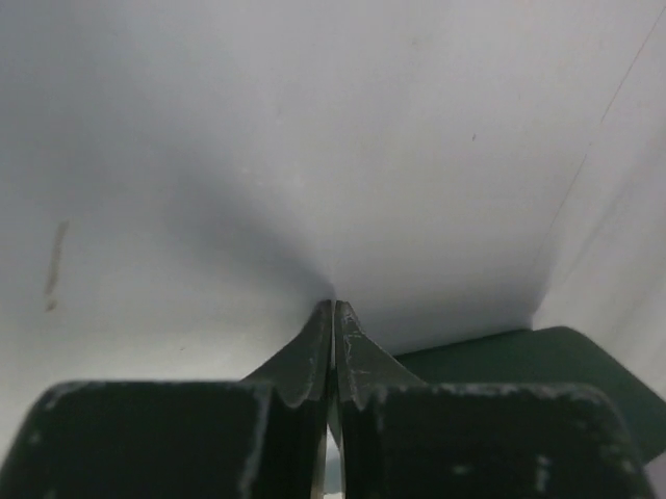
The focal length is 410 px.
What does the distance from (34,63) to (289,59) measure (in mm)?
55

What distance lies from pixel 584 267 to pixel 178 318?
9.22 inches

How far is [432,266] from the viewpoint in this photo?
173 millimetres

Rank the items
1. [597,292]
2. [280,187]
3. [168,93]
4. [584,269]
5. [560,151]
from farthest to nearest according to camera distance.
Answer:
1. [597,292]
2. [584,269]
3. [560,151]
4. [280,187]
5. [168,93]

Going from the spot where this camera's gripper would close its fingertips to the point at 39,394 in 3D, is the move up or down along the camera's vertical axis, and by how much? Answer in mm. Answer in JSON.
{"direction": "down", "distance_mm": 22}

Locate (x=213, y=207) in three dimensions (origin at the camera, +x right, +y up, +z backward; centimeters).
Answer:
(-3.4, 1.3, -11.3)

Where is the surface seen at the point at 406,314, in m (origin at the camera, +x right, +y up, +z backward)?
(0.031, -0.027, -0.181)

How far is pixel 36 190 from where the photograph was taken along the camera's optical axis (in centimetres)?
9.0

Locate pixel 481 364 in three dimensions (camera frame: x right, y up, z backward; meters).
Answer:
(0.069, -0.053, -0.194)

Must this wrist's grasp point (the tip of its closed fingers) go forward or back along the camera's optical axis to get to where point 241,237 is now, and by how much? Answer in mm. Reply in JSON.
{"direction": "back", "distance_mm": 27}

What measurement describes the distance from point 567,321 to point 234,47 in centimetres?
27.2

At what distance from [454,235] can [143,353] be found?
0.125 metres

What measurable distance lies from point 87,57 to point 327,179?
68 mm

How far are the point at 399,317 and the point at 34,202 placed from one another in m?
0.136

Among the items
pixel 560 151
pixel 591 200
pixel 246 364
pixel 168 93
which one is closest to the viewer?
pixel 168 93

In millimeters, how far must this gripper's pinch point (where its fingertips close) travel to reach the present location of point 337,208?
36

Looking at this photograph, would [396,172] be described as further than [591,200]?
No

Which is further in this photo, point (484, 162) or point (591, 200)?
point (591, 200)

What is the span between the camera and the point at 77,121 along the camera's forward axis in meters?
0.088

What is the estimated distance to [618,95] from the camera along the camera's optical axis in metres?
0.179

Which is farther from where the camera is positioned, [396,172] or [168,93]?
[396,172]

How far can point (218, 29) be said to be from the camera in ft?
0.304

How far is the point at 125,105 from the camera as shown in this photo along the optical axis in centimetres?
9.1

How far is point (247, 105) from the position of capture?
0.104 metres

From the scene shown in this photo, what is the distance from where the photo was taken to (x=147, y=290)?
11.5 cm

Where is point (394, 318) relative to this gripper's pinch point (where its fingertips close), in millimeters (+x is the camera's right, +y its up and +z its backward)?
(27, -11, -29)

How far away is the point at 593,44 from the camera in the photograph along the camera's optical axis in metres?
0.156
